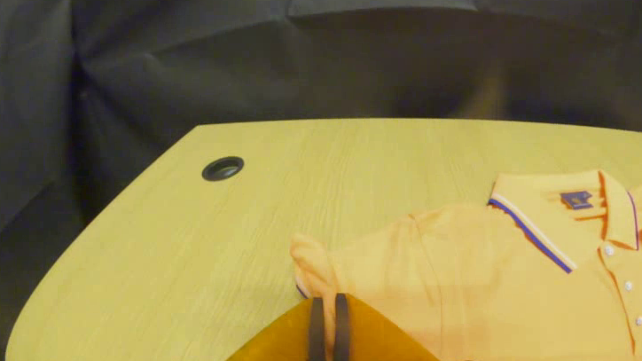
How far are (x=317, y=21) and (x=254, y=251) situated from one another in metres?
0.358

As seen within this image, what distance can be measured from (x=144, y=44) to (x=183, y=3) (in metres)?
0.135

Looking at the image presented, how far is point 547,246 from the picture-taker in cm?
16.1

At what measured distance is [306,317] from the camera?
122mm

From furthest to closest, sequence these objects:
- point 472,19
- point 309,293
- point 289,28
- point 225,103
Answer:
1. point 225,103
2. point 289,28
3. point 472,19
4. point 309,293

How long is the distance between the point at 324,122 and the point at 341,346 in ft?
1.168

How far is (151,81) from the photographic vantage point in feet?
1.563

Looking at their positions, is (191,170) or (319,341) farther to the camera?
(191,170)

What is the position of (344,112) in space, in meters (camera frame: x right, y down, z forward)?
(0.037, -0.122, 0.432)

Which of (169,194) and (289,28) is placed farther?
(289,28)

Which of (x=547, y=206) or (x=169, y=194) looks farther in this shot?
(x=169, y=194)

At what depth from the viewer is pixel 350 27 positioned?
1.140 feet

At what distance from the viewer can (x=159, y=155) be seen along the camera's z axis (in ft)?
1.922

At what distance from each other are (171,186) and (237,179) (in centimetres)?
9.0

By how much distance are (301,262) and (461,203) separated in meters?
0.149

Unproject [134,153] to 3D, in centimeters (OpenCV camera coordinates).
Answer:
(-46.9, -7.3, 59.7)

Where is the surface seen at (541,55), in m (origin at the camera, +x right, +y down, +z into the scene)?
(0.310, -0.197, 0.270)

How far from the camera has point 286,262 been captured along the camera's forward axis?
20.1 centimetres

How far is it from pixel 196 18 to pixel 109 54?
277 millimetres

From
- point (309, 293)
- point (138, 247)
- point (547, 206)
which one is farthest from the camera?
point (138, 247)

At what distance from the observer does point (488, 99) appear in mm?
353

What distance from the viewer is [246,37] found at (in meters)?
0.392

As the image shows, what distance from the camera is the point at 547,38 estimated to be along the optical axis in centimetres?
24.7
